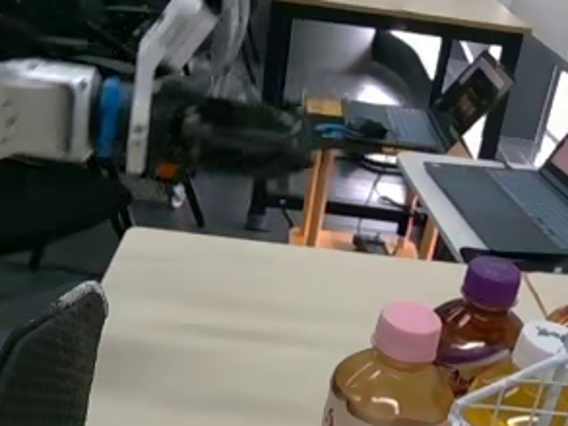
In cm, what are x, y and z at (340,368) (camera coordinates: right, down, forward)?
(2.8, 7.9, 38.0)

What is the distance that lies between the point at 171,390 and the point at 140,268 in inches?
7.12

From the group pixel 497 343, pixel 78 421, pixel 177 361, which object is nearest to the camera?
pixel 78 421

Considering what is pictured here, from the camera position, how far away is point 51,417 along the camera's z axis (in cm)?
8.2

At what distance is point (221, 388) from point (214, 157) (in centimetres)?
16.4

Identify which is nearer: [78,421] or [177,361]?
[78,421]

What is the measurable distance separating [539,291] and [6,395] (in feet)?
2.28

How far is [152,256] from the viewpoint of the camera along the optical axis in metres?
0.70

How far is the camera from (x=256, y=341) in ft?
1.92

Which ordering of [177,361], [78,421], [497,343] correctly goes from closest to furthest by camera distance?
[78,421]
[497,343]
[177,361]

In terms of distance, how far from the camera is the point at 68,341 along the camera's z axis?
0.09 meters

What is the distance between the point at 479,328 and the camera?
0.42 metres

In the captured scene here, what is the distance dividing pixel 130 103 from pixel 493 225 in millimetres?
788

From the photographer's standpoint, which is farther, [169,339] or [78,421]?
[169,339]

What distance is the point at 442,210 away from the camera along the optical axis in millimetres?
1171

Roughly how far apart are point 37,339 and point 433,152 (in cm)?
167.5

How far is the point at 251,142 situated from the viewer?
1.548ft

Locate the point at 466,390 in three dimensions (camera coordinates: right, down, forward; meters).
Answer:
(0.101, 0.099, 0.414)

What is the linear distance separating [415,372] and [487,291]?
7.9 centimetres

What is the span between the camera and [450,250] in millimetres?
1075

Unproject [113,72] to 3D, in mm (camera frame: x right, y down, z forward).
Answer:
(-104, -85, 470)

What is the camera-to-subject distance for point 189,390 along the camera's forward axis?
51.9 centimetres
